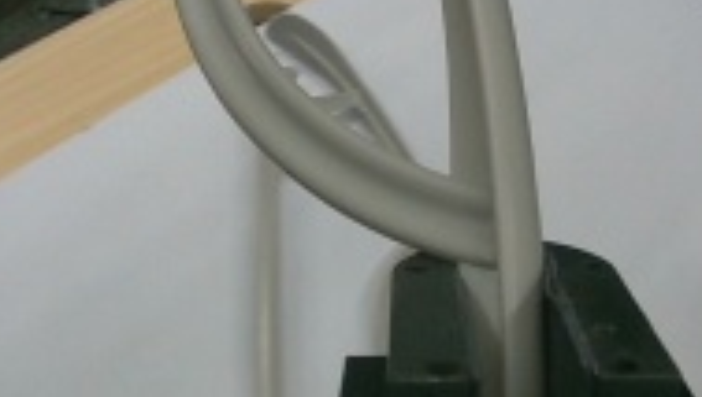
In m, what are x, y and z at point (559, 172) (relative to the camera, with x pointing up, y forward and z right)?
(0.015, 0.466, 0.123)

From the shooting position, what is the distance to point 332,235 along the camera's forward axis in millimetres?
431

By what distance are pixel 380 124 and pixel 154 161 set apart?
12.8cm

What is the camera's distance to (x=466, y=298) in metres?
0.086

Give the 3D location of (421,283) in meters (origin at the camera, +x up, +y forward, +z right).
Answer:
(-0.009, 0.087, 0.008)

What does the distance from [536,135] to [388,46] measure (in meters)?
0.114

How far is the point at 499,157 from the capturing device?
8.6cm

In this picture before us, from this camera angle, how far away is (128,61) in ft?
1.727

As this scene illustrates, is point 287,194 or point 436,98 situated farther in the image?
point 436,98

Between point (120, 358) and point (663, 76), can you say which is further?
point (663, 76)

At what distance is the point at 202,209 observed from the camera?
0.437m

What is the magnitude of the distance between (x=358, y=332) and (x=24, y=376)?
0.153m

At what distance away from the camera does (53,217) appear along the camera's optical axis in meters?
0.429

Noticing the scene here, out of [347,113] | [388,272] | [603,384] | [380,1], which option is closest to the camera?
[603,384]

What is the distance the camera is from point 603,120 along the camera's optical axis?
494 millimetres

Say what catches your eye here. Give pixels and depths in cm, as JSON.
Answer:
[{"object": "bar", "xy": [499, 369], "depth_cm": 8.4}]

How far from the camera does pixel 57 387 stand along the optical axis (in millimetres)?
371

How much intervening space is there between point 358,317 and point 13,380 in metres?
0.159
